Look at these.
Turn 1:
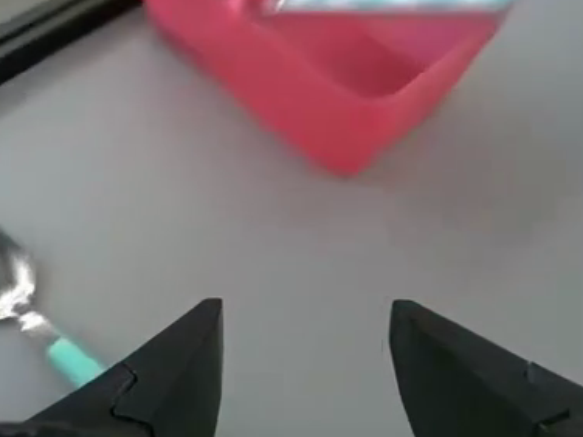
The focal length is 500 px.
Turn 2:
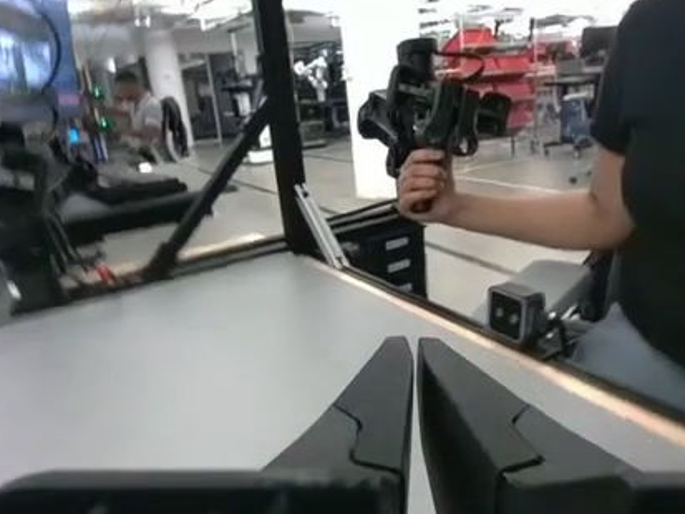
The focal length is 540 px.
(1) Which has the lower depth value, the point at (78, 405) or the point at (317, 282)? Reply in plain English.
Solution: Measured from the camera, the closer of the point at (78, 405) and the point at (317, 282) is the point at (78, 405).
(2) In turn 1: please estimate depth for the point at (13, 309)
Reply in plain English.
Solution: From the lens, the point at (13, 309) is about 20.4 cm away.
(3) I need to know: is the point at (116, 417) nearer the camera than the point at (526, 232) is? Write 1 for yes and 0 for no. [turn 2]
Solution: 1
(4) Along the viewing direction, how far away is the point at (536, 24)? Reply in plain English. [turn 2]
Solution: By my estimate, the point at (536, 24) is 403.5 cm from the camera.
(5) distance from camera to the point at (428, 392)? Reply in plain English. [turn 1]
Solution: The image puts the point at (428, 392) at a depth of 8.7 cm.
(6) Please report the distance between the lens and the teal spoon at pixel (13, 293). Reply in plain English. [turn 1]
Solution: The estimated depth of the teal spoon at pixel (13, 293) from the camera is 20.6 cm.
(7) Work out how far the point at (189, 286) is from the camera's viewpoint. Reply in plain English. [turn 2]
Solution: Measured from the camera, the point at (189, 286) is 73.3 cm away.
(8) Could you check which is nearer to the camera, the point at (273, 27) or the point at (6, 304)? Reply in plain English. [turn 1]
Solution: Between the point at (273, 27) and the point at (6, 304), the one that comes first in depth is the point at (6, 304).
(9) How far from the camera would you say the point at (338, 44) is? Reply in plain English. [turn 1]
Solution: The distance from the camera to the point at (338, 44) comes out to 31.3 cm.
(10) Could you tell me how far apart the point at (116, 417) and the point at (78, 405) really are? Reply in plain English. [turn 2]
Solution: Taking depth into account, the point at (116, 417) and the point at (78, 405) are 4.9 cm apart.
